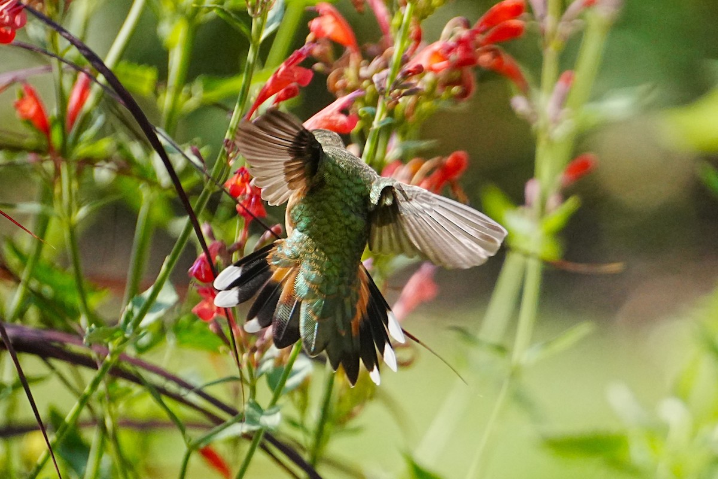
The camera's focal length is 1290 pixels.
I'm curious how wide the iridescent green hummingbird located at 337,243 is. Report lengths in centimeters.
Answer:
6 cm
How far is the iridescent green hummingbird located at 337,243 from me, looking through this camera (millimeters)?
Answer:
333 mm
